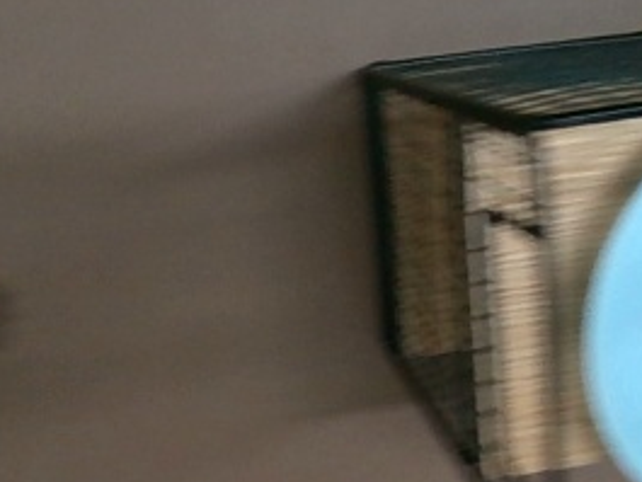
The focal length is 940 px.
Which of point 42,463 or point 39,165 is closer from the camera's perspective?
point 39,165

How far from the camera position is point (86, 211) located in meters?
0.49

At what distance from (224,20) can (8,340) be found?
0.20 metres

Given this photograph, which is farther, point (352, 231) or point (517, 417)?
point (352, 231)

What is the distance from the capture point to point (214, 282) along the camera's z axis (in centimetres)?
50.5

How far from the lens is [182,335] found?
510mm

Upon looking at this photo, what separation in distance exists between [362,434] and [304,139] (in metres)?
0.17

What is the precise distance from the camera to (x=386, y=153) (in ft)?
1.63

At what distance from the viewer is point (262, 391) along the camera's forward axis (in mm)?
524

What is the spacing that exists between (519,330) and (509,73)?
0.13m

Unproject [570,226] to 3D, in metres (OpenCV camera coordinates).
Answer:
(0.087, -0.005, 0.339)

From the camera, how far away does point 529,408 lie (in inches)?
14.11

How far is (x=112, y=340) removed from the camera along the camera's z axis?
0.50m

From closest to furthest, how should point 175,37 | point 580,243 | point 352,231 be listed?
point 580,243 → point 175,37 → point 352,231

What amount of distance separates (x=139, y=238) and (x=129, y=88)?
0.256ft

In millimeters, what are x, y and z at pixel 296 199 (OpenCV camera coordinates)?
(-14, -21, 501)

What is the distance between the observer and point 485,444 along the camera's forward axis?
0.36 meters

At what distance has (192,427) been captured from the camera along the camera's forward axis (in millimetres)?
523

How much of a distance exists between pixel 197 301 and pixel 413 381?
0.13 metres

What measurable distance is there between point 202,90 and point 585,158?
0.22 m

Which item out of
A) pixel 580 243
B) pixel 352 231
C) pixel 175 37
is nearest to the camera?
pixel 580 243

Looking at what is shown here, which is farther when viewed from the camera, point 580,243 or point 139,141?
point 139,141

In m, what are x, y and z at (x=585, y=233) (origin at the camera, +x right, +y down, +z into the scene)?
(0.093, -0.002, 0.340)
